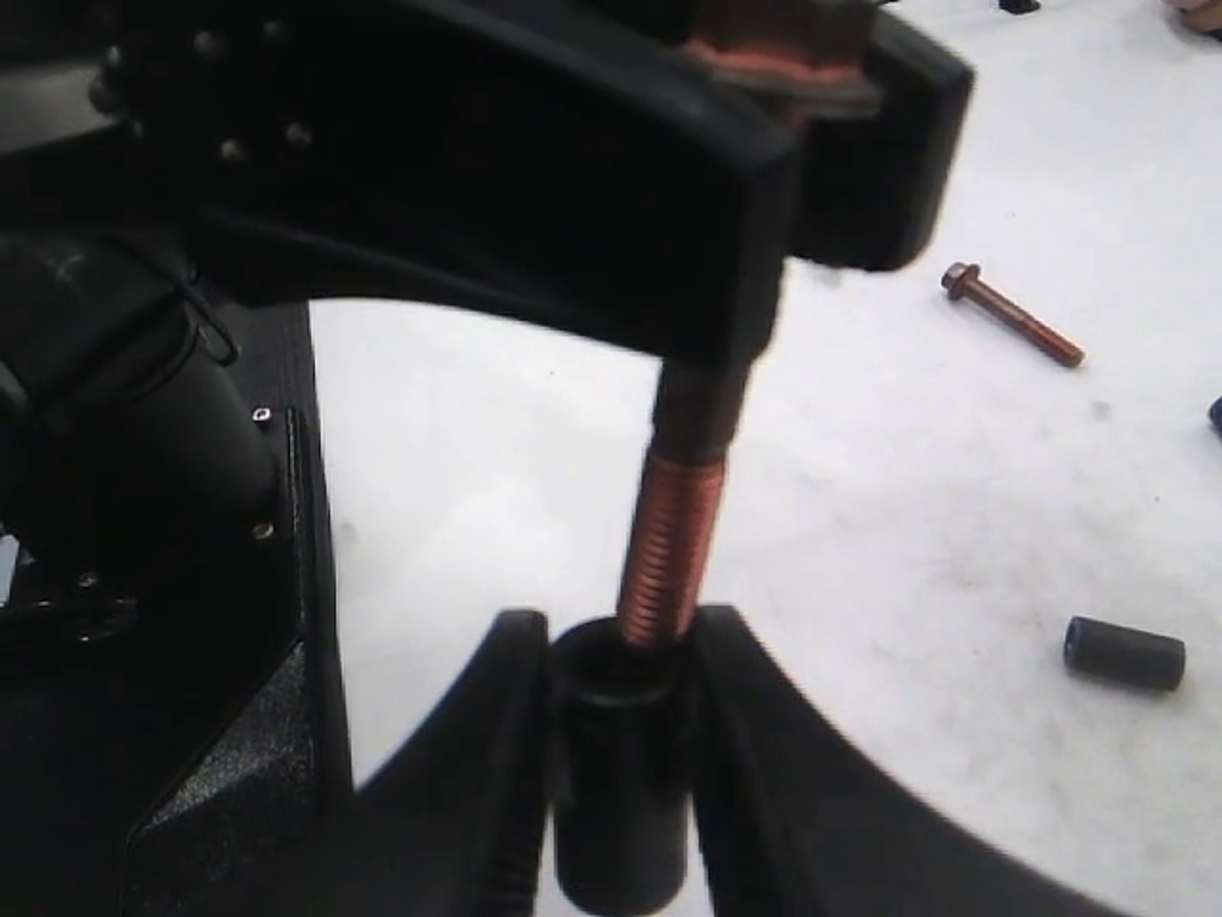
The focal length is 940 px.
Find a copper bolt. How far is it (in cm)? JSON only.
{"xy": [961, 281], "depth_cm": 45.7}
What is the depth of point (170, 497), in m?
0.370
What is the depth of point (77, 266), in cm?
32.1
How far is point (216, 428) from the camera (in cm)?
37.7
